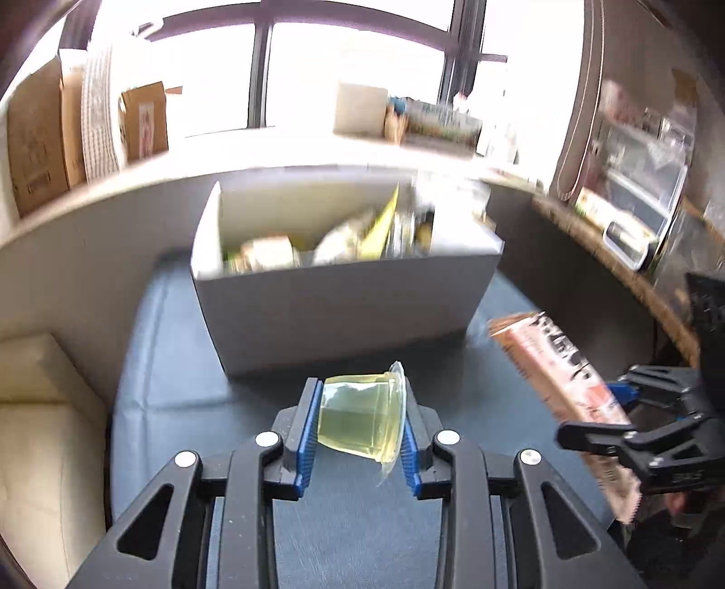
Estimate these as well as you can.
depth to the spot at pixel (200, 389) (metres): 0.231
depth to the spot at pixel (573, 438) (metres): 0.117
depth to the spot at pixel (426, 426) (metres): 0.091
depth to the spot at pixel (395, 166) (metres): 0.441
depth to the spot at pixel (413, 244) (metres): 0.295
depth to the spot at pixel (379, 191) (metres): 0.382
